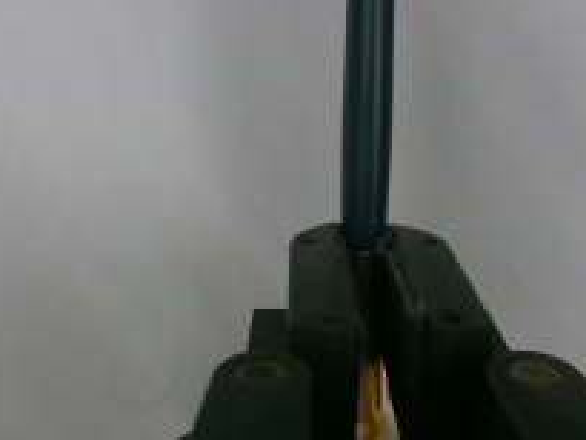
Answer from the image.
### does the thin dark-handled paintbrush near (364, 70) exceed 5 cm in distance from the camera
Yes.

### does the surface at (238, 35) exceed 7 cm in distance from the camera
Yes.

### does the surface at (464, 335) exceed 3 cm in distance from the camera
Yes.

